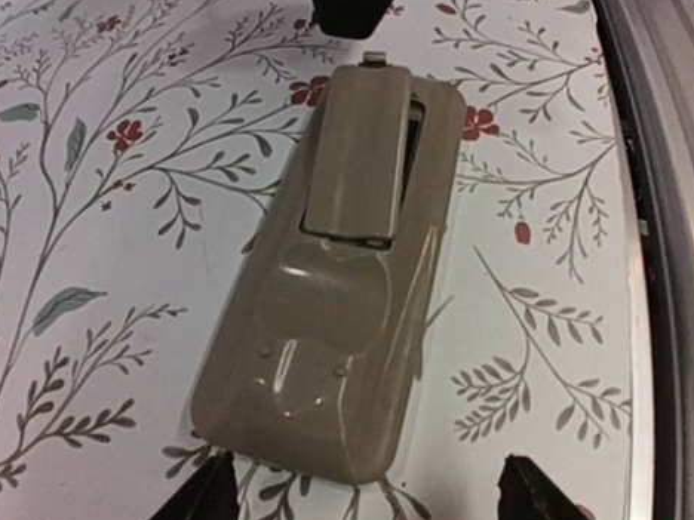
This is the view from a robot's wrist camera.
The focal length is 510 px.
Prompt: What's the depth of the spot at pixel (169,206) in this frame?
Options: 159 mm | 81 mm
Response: 159 mm

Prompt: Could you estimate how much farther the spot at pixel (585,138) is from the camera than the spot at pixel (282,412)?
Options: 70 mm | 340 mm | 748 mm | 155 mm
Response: 70 mm

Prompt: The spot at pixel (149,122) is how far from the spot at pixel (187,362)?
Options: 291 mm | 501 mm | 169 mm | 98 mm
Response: 98 mm

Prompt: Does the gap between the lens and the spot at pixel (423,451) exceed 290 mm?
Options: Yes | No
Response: No

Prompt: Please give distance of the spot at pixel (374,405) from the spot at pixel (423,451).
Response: 25 mm

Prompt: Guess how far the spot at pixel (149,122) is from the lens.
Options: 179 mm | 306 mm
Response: 179 mm

